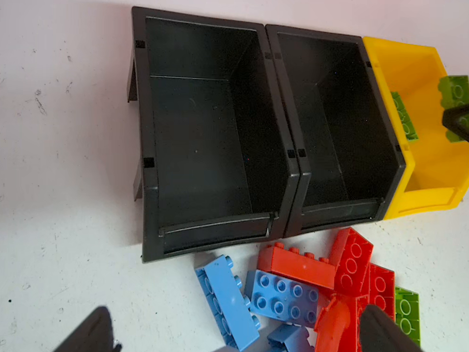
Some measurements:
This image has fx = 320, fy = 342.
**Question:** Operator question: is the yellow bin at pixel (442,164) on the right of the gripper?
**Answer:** Yes.

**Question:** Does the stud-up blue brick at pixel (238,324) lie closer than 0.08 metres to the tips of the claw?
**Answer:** No.

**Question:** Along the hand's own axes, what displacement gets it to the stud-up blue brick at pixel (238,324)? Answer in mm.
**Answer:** Right by 3 millimetres, then down by 141 millimetres, then forward by 101 millimetres.

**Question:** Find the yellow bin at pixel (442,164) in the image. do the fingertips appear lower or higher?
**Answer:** Lower.

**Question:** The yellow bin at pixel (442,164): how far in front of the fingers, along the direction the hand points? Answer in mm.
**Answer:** 275 millimetres.

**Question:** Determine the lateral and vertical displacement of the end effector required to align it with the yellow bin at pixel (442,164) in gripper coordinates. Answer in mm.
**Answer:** Right by 255 millimetres, then down by 106 millimetres.

